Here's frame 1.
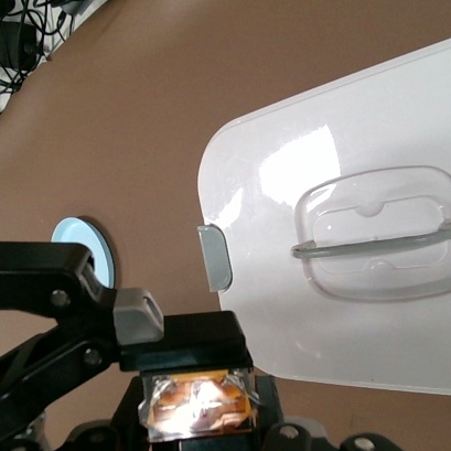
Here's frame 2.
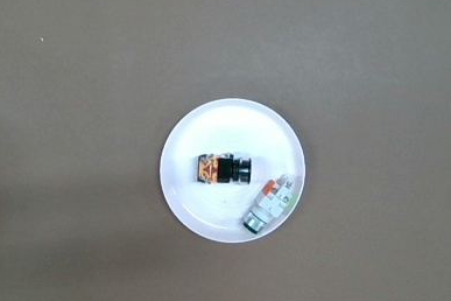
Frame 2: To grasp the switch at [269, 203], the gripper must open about 1.5 in.
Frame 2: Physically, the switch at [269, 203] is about 3.4 in in length.
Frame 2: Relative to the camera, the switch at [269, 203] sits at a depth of 22.1 in.
